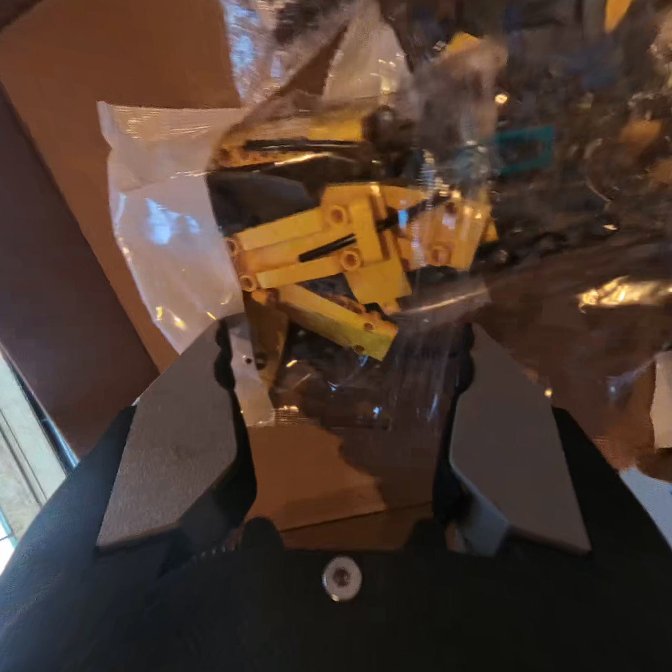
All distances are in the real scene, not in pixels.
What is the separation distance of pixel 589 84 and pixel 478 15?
0.142 feet

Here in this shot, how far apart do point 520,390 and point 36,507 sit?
679.1 cm

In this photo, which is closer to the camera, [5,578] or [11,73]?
[5,578]

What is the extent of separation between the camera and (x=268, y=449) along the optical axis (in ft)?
0.617

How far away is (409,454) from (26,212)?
0.695ft

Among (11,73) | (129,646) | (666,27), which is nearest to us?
(129,646)

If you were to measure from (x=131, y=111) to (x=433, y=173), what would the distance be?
11.3cm

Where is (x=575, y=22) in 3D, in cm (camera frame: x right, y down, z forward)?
(7.7, -10.0, 10.7)

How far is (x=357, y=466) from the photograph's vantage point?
0.604ft

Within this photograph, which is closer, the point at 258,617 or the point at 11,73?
the point at 258,617

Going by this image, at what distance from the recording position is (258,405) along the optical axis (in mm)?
152

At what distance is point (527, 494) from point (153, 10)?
0.630 feet

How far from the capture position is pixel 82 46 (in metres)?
0.133

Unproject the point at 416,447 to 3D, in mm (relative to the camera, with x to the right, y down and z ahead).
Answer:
(45, 61, 175)

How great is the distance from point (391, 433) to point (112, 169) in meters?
0.167

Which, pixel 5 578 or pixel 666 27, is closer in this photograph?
pixel 5 578

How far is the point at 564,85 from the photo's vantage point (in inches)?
4.40

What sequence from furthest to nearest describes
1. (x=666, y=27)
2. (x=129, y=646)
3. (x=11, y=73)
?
(x=11, y=73) → (x=666, y=27) → (x=129, y=646)

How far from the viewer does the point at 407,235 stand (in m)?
0.117

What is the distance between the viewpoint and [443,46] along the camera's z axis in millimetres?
114

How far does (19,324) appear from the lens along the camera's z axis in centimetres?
14.2

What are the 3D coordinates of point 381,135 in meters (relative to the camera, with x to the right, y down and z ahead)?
(0.016, -0.067, 0.114)

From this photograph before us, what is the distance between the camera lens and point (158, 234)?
0.125m
